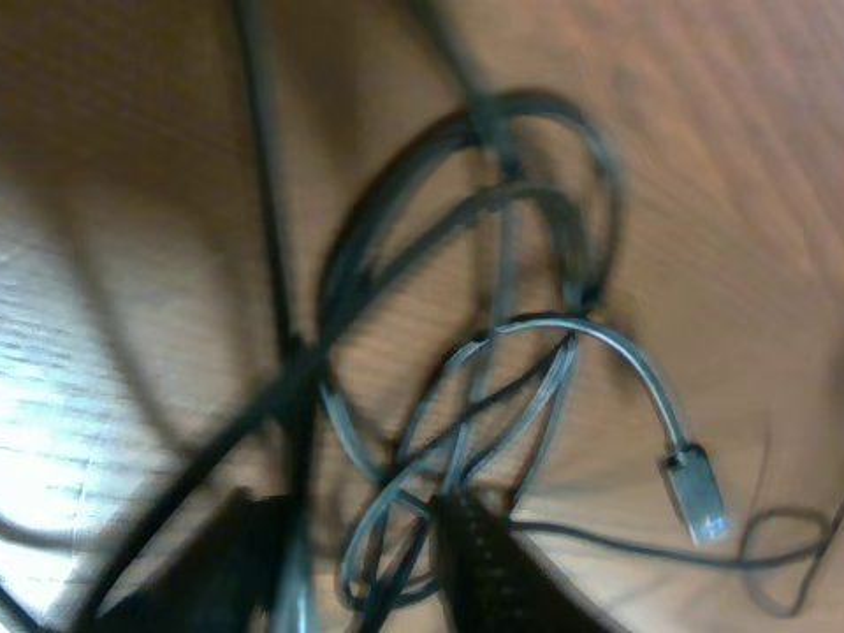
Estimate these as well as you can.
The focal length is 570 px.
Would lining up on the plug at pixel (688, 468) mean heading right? yes
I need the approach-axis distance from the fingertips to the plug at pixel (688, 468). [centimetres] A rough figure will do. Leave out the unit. 15
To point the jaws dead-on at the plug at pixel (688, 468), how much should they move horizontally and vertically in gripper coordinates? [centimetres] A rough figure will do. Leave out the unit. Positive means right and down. 17, 12
